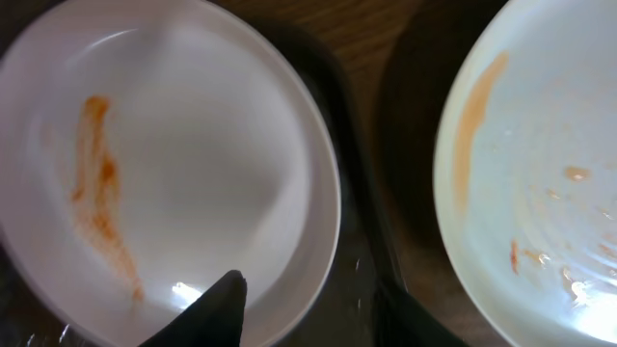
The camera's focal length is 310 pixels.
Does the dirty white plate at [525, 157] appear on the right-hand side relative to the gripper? yes
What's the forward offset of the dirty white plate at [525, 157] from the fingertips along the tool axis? 54 millimetres
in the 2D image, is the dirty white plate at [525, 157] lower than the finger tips no
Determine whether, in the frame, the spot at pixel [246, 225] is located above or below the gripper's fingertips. above
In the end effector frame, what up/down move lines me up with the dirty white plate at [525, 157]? up 21 millimetres
